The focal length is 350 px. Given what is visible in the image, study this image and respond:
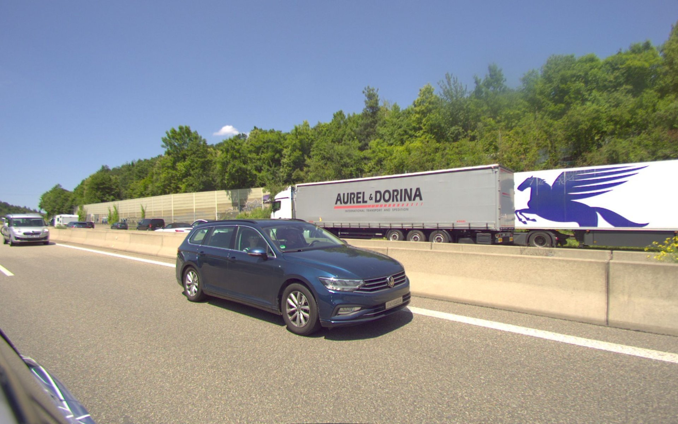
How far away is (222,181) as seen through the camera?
5761cm

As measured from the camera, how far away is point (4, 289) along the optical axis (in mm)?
7559

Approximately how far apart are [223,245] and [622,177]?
1824cm

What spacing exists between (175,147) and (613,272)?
226ft

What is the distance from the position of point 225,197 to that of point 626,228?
51977 mm

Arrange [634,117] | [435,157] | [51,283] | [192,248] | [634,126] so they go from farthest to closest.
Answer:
[435,157]
[634,126]
[634,117]
[51,283]
[192,248]

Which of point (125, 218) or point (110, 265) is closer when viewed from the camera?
point (110, 265)

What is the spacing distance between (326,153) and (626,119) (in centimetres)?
3245

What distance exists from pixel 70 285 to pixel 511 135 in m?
36.0

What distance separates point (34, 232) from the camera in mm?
20973

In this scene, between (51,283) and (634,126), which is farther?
(634,126)

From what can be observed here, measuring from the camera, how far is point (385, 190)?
65.5 ft

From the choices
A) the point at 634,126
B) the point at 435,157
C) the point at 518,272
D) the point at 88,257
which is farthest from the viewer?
the point at 435,157

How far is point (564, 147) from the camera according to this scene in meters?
32.5

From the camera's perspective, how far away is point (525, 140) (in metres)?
33.4

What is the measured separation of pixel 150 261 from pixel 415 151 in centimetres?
3371

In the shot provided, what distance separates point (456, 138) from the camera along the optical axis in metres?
44.3

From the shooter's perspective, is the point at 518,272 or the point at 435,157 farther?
the point at 435,157

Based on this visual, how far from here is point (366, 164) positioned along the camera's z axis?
46.8 m

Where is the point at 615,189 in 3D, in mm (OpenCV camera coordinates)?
(12852, -958, 16085)

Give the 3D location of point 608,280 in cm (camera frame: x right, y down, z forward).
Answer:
(365, 90, 469)

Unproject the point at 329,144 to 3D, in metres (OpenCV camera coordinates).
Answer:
(-0.51, -8.40, 46.10)

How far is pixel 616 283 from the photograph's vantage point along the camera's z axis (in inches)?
182
